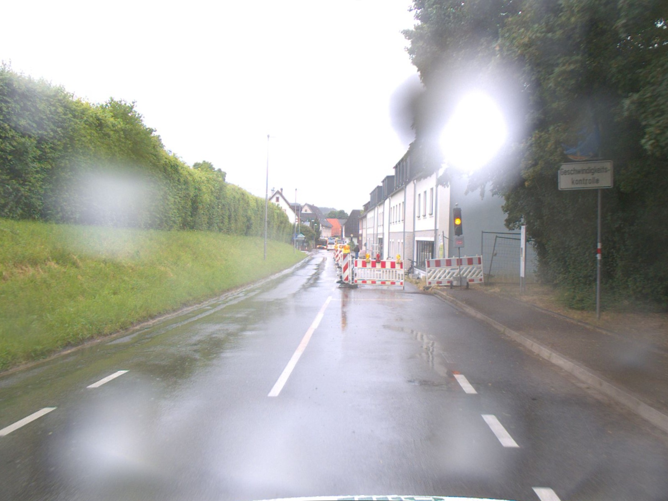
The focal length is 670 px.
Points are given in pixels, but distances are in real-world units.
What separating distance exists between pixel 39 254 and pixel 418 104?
15.5m

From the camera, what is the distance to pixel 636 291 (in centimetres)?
1395

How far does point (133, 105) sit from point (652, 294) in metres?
19.1

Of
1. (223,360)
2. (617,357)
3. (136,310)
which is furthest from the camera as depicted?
(136,310)

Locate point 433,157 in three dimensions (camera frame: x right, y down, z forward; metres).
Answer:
(3.60, -3.20, 24.31)

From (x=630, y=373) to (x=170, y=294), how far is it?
484 inches

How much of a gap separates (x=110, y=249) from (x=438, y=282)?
39.6ft

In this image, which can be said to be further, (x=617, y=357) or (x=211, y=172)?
(x=211, y=172)

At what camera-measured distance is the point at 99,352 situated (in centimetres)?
1183

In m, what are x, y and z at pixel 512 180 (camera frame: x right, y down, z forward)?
(4.80, -1.79, 17.96)

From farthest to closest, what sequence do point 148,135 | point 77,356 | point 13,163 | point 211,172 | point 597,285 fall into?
point 211,172
point 148,135
point 13,163
point 597,285
point 77,356

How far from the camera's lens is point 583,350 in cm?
916

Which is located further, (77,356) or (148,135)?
(148,135)

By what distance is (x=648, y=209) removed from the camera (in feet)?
44.0

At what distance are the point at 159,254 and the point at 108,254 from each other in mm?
4422

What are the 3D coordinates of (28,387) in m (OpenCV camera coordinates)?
(-4.16, 1.77, 9.34)

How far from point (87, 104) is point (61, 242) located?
9.51 metres

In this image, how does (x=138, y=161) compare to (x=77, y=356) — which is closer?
(x=77, y=356)

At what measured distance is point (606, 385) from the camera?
7338 millimetres

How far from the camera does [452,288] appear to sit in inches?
891

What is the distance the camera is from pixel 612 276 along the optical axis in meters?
15.0

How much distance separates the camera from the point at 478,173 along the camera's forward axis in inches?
945

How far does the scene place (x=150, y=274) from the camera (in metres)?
18.3
